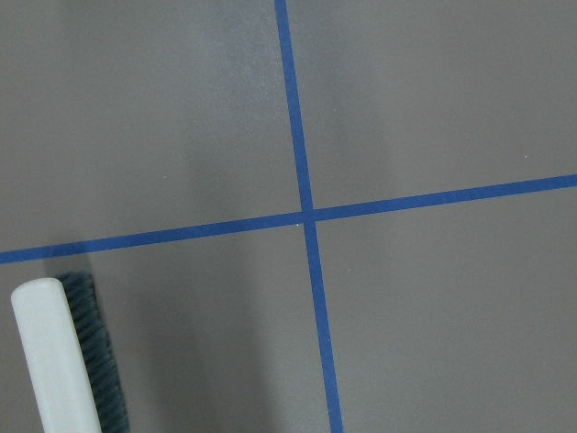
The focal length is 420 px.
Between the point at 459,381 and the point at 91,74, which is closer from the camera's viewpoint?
the point at 459,381

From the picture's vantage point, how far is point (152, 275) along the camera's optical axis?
35.4 centimetres

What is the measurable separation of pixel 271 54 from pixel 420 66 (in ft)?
0.414

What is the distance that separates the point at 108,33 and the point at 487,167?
341 mm

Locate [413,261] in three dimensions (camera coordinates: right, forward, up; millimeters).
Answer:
(102, 347, -37)

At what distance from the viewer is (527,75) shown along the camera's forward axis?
13.86 inches

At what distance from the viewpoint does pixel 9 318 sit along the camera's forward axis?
356mm

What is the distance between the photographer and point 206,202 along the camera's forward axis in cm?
35.5

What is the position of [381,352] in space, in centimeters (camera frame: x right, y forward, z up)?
(7.5, 34.4, -11.1)

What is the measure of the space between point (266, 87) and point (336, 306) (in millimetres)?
192

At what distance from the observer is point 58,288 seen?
0.302 m

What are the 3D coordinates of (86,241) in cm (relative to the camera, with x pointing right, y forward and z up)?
(-16.9, 35.7, -2.1)

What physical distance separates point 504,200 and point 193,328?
10.91 inches

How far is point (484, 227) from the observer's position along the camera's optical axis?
1.137 ft

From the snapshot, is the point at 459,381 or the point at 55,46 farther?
the point at 55,46

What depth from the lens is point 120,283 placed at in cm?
35.4

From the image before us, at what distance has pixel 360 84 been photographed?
0.356 m

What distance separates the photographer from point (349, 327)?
34.6 cm

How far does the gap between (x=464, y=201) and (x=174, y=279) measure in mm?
248

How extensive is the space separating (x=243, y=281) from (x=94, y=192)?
5.77 inches
